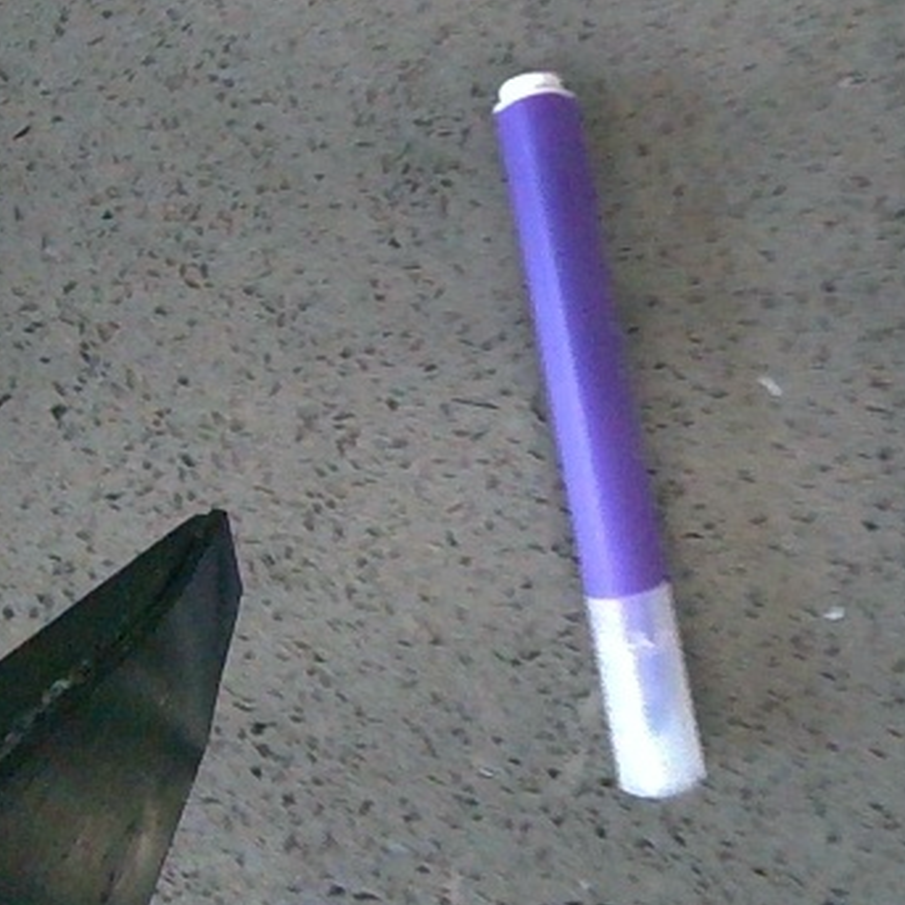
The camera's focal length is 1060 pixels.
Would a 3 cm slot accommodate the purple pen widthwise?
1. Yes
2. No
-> 1
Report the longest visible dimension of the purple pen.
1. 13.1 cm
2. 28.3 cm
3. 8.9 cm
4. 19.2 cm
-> 1
